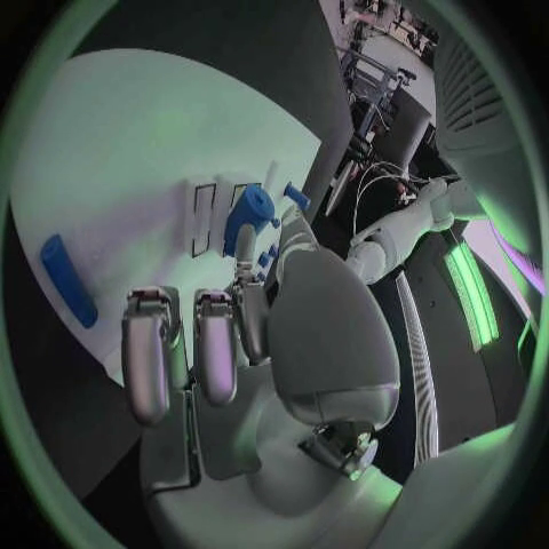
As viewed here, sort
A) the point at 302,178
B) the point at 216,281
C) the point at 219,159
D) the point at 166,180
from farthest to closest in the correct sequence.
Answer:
the point at 302,178 → the point at 216,281 → the point at 219,159 → the point at 166,180

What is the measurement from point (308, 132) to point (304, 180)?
100mm

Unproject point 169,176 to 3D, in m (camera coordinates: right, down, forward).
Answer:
(-0.065, -0.050, 0.080)

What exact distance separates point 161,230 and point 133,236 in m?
0.022

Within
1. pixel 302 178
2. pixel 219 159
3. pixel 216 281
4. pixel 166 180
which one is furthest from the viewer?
pixel 302 178

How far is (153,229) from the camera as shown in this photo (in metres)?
0.088

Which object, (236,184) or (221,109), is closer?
(221,109)

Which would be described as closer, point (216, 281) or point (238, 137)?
point (238, 137)

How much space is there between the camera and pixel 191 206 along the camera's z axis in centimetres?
10.0

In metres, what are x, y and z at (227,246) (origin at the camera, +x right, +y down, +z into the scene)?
(-0.043, -0.022, 0.147)

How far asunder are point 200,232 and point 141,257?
0.164 feet

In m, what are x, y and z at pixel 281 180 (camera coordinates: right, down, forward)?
(0.016, -0.108, 0.207)

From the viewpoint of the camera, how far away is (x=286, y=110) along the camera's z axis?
129 millimetres

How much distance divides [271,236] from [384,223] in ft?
0.948

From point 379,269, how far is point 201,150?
1.226 feet

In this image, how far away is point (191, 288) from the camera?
0.164 meters

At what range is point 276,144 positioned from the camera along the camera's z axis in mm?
151

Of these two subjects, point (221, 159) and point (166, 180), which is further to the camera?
point (221, 159)

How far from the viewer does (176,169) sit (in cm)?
8.1

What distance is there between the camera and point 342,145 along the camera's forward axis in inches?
16.36

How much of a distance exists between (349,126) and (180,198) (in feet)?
1.729

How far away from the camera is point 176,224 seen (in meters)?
0.105

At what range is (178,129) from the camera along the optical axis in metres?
0.067
